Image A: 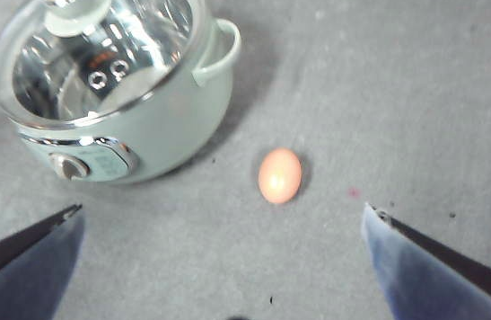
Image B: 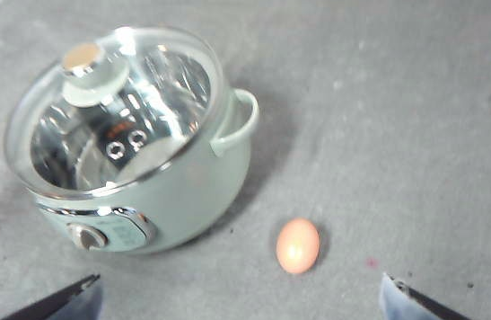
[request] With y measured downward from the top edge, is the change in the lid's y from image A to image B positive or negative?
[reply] positive
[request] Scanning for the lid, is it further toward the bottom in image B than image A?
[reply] yes
